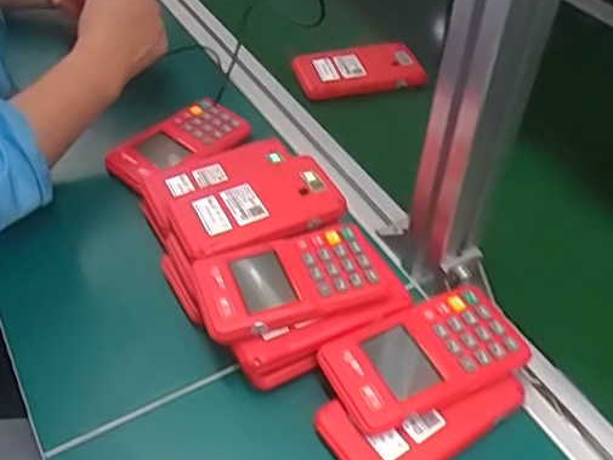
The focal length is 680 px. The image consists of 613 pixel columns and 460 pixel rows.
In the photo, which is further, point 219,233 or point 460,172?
point 219,233

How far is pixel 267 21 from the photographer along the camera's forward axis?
653 millimetres

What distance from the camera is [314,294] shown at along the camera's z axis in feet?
1.534

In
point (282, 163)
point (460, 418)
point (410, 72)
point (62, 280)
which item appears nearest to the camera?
point (460, 418)

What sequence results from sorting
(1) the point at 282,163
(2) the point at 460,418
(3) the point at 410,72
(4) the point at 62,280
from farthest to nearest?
(3) the point at 410,72, (4) the point at 62,280, (1) the point at 282,163, (2) the point at 460,418

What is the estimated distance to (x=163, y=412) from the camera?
0.459 metres

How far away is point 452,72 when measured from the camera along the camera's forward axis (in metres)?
0.410

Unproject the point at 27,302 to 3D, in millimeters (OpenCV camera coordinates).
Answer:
(-274, 72, 657)

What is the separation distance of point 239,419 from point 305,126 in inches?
13.37

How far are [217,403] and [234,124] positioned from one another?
10.93 inches

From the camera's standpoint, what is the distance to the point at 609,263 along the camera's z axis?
917mm

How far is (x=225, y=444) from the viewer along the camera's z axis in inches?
18.58

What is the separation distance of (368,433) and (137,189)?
290mm

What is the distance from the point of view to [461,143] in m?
0.436

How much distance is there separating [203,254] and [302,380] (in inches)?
4.44

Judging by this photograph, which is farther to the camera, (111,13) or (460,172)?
(111,13)

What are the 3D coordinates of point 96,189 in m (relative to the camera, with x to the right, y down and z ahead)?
(-0.190, -0.036, 0.605)

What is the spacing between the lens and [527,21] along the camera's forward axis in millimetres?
371

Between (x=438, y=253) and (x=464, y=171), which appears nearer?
(x=464, y=171)

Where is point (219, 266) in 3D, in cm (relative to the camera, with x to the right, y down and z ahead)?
(-6.2, 2.6, 48.2)

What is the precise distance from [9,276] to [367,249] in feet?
1.156

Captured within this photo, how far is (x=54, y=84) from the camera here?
589 millimetres

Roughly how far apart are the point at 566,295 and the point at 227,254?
1.980 ft
